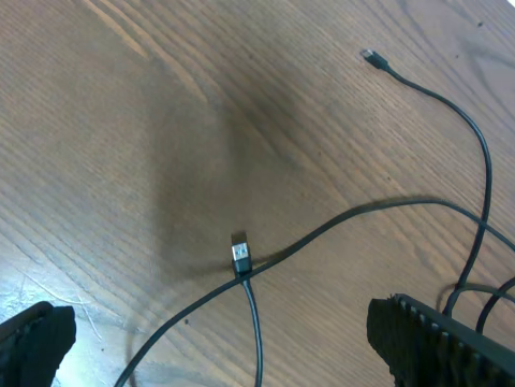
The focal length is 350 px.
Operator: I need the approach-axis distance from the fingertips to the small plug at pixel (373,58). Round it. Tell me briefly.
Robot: 31 centimeters forward.
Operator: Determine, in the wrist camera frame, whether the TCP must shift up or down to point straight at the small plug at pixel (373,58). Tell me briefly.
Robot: Up, as the camera sees it.
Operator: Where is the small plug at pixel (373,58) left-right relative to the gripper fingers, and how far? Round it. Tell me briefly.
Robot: 16 centimeters right, approximately.
